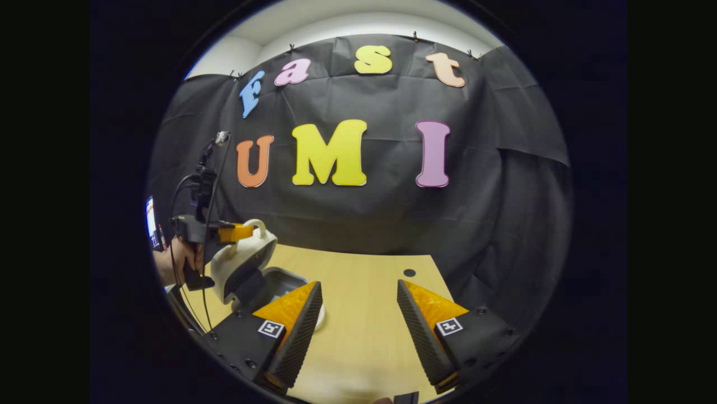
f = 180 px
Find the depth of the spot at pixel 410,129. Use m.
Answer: roughly 0.678 m
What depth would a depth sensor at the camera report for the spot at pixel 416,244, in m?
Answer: roughly 0.848 m
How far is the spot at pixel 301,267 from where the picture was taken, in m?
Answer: roughly 0.782 m
